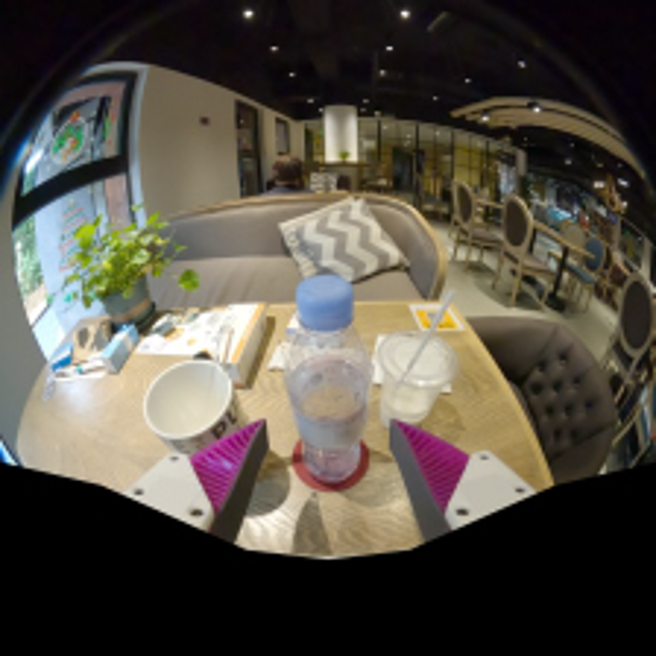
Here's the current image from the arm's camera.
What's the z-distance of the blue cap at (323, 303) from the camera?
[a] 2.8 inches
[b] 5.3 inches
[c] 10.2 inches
b
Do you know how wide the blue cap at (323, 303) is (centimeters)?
3.0 centimeters
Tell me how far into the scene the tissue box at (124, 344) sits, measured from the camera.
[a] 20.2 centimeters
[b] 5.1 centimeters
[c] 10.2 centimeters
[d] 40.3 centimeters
d
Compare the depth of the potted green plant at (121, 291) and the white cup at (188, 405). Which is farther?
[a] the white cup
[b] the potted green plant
b
